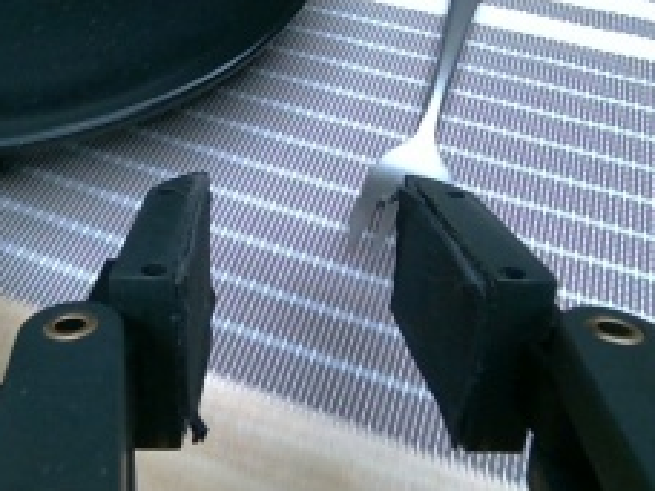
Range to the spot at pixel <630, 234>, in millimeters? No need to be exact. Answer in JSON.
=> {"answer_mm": 178}
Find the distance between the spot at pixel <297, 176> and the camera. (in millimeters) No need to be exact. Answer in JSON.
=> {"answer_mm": 180}
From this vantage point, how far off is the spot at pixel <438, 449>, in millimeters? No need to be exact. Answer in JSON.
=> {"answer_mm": 143}
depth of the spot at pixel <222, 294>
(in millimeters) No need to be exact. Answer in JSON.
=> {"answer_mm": 159}
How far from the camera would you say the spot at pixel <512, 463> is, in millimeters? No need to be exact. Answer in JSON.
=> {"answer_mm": 143}
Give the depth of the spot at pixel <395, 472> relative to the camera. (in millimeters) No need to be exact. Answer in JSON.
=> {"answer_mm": 140}
